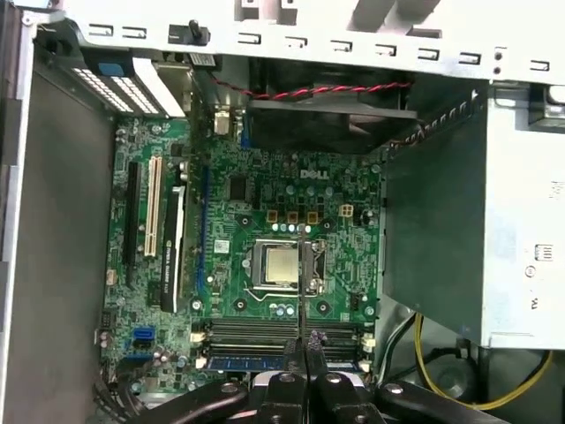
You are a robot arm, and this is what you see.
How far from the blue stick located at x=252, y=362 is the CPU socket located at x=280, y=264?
88 mm
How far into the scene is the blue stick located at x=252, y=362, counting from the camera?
303 mm
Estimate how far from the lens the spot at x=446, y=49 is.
172 mm
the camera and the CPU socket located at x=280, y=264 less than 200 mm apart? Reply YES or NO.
NO
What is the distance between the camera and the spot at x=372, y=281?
324 mm
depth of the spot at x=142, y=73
221 mm
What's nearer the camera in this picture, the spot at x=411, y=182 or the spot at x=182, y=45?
The spot at x=182, y=45
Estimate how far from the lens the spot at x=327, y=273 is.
321 mm
